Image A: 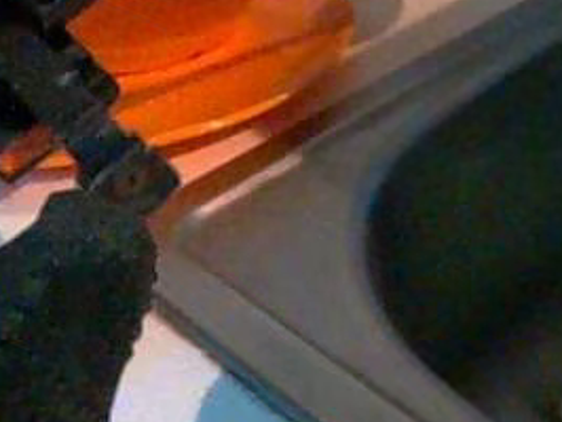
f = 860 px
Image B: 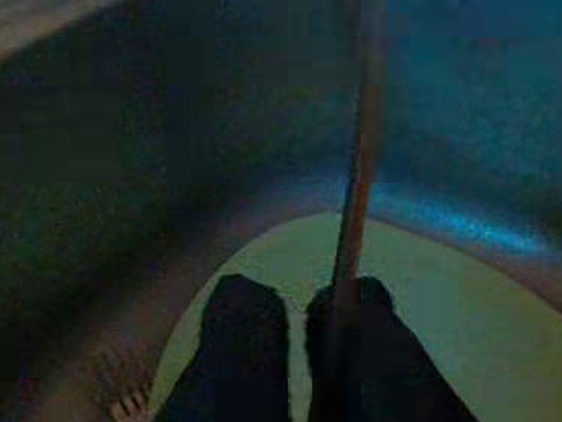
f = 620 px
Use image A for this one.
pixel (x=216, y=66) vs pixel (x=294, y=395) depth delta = 16.0 cm
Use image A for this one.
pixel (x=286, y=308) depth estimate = 25.1 cm
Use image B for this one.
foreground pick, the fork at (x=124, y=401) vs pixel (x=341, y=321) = pixel (x=341, y=321)
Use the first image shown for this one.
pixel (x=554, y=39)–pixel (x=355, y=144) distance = 11.8 cm
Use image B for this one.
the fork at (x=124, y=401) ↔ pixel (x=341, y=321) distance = 23.0 cm
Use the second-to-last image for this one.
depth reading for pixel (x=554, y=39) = 36.6 cm
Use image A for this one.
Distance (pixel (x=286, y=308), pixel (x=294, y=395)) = 3.4 cm
